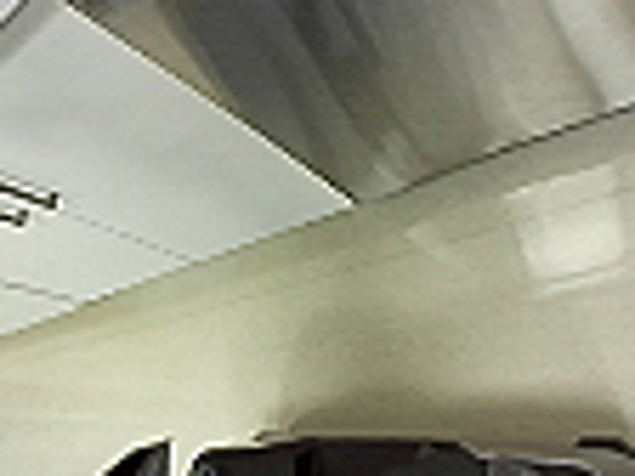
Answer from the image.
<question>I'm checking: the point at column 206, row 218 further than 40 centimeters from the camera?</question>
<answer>Yes.</answer>
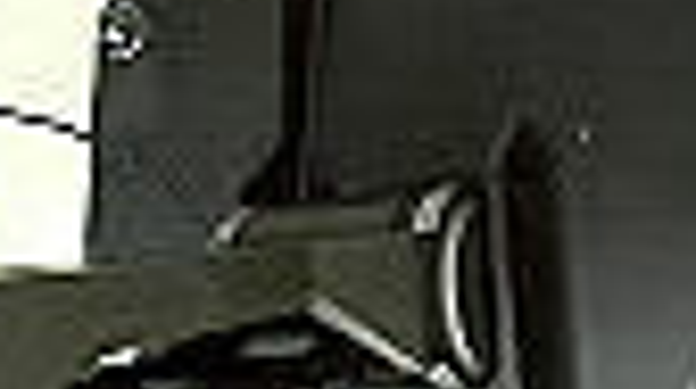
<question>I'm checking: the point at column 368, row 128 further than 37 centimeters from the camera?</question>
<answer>Yes.</answer>
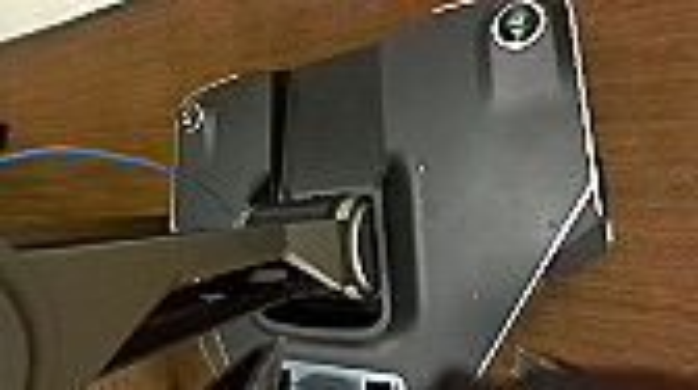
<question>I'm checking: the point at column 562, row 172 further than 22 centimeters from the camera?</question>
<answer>Yes.</answer>
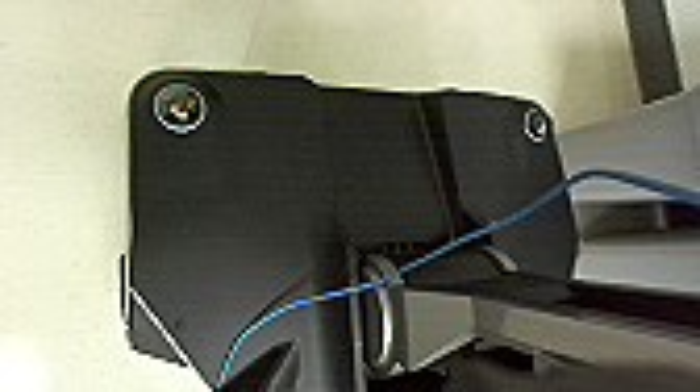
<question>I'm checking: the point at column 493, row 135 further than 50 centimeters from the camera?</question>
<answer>Yes.</answer>
